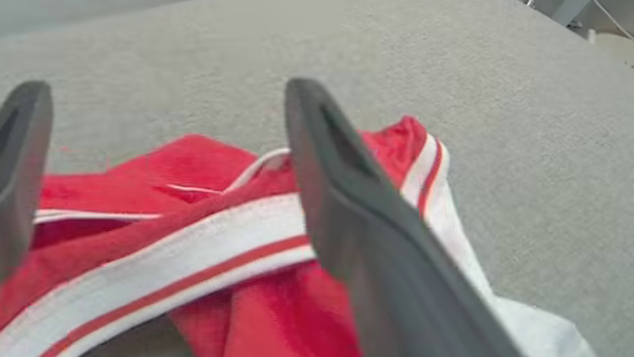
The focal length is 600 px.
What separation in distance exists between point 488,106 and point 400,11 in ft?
0.41

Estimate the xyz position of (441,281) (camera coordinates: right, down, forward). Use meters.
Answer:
(0.013, 0.011, 0.076)

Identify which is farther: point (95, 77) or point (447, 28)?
point (447, 28)

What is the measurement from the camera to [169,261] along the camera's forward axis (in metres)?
0.21

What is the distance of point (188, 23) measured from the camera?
40.9 cm

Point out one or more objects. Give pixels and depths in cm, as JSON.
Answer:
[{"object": "garment", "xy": [268, 351], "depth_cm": 20.7}]

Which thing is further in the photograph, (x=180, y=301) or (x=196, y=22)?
(x=196, y=22)

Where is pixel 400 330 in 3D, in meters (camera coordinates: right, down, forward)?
(0.008, 0.016, 0.073)

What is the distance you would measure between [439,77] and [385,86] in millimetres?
56

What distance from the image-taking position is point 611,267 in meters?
0.38

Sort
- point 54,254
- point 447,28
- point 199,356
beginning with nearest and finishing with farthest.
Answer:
point 54,254 < point 199,356 < point 447,28

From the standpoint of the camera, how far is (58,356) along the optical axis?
0.647 ft

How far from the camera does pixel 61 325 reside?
0.647 feet

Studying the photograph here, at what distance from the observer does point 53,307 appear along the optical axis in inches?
7.74

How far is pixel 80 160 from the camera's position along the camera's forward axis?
27.9cm

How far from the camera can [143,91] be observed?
1.106ft

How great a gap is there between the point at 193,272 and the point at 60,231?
0.164 feet

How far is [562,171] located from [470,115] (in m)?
0.06
